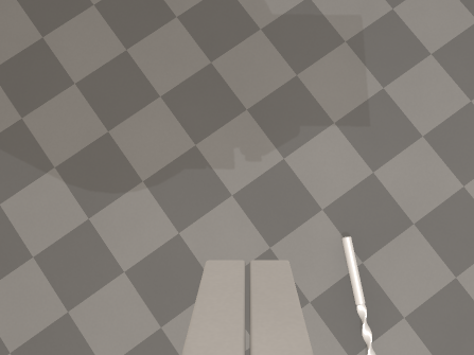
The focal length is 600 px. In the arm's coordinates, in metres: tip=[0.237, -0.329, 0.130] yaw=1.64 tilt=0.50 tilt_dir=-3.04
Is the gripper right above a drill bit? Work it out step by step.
Drill bit: pixel (357, 291)
Where the gripper would land: (252, 305)
Gap right in the picture ≈ 0.035 m
Gap up in the picture ≈ 0.005 m
Picture right, in the arm's axes = (cos(yaw), sin(yaw)) = (cos(1.64), sin(1.64)) = (-0.069, 0.998)
Picture up, in the arm's axes = (-sin(yaw), cos(yaw)) = (-0.998, -0.069)
Move = gap right × picture right + gap up × picture up = 0.035 × (-0.069, 0.998) + 0.005 × (-0.998, -0.069) = (-0.007, 0.035) m
Goal = tip + move = (0.237, -0.329) + (-0.007, 0.035) = (0.230, -0.294) m
Distance to move = √((-0.007)² + 0.035²) = 0.036 m
Lined up (within 0.02 m)? 0.036 ≥ 0.02, so no
